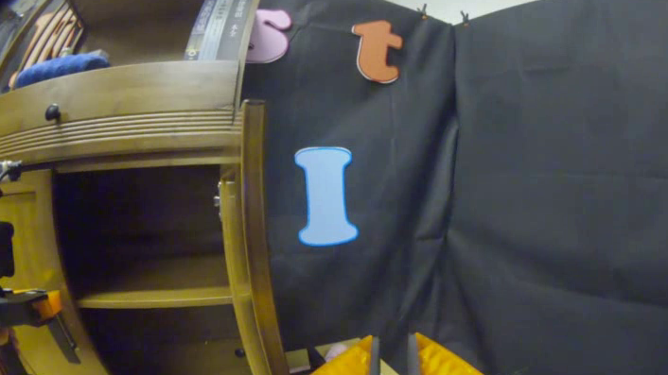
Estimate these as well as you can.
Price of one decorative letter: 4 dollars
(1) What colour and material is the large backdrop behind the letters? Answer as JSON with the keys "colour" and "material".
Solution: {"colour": "black", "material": "cloth"}
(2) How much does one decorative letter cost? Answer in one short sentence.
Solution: One decorative letter costs 4 dollars.
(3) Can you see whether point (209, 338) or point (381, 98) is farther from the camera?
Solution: point (381, 98)
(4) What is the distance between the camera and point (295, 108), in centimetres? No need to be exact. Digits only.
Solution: 85
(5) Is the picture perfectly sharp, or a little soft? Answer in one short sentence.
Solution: The picture is a little soft rather than perfectly sharp.
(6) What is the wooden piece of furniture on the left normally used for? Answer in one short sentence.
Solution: It is normally used for storing things.
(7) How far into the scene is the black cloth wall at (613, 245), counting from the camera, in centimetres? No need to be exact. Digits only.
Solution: 48
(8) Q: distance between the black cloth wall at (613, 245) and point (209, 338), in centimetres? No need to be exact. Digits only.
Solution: 106
